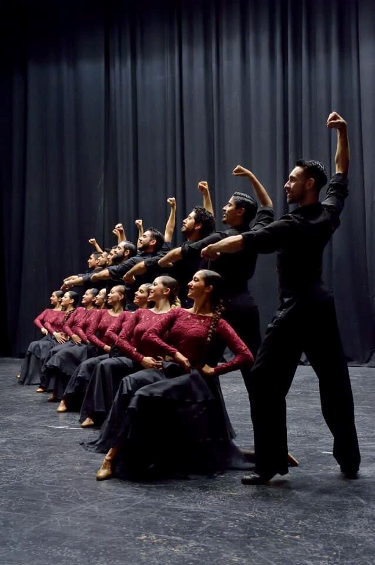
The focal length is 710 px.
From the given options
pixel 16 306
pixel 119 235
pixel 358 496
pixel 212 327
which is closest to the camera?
pixel 358 496

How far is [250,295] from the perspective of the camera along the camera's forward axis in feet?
12.9

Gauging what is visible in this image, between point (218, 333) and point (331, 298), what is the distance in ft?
2.16

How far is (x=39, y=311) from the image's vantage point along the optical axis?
9.98m

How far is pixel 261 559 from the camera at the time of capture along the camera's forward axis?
2.43 metres

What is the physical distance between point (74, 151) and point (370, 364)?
4.97 metres

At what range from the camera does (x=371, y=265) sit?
8.20m

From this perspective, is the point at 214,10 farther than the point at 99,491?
Yes

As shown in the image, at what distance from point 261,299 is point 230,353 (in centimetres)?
76

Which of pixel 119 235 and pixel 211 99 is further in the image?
pixel 211 99

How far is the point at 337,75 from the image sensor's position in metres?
8.36

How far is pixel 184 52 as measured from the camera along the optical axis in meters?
9.27

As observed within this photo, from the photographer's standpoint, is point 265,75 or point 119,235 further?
point 265,75

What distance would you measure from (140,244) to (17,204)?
16.7ft

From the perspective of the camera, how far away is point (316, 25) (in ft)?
27.8

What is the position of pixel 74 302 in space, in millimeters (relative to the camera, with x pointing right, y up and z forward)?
(-1138, -204, 7141)

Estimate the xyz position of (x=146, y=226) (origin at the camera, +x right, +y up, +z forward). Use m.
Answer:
(-0.55, 0.74, 9.39)

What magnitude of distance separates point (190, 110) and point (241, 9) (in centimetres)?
139

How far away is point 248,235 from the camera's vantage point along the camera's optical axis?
10.4 ft

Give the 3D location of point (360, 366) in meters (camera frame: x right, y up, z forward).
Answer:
(1.96, -0.95, 8.05)

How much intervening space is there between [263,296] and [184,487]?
542cm

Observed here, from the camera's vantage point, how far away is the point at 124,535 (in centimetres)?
266

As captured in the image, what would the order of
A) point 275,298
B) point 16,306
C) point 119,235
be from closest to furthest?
1. point 119,235
2. point 275,298
3. point 16,306
